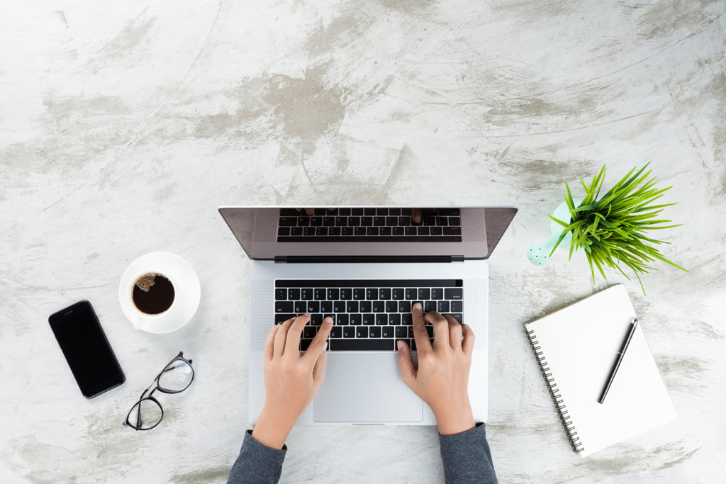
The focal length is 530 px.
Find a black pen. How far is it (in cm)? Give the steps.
Pixel: (619, 358)
Edge pixels: (600, 402), (637, 318)
Size in the image = sqrt((637 - 600)^2 + (402 - 318)^2) = 92 px
Physical size ≈ 13.9 cm
Depth = focal length * physical size / size in the image = 530 * 13.9 / 92 = 80.1 cm
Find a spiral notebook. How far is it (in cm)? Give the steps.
Pixel: (590, 366)
Edge pixels: (571, 305), (627, 439)
Size in the image = sqrt((627 - 571)^2 + (439 - 305)^2) = 145 px
Physical size ≈ 21.8 cm
Depth = focal length * physical size / size in the image = 530 * 21.8 / 145 = 79.7 cm
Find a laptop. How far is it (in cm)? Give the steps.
Pixel: (367, 296)
Edge pixels: (249, 298), (487, 294)
Size in the image = sqrt((487 - 249)^2 + (298 - 294)^2) = 238 px
Physical size ≈ 34.8 cm
Depth = focal length * physical size / size in the image = 530 * 34.8 / 238 = 77.5 cm
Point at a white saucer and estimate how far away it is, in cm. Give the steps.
Pixel: (181, 290)
Edge pixels: (140, 257), (186, 322)
Size in the image = sqrt((186 - 140)^2 + (322 - 257)^2) = 80 px
Physical size ≈ 11.9 cm
Depth = focal length * physical size / size in the image = 530 * 11.9 / 80 = 78.8 cm
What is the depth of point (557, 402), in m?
0.802
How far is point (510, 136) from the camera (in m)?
0.800
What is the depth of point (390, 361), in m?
0.782
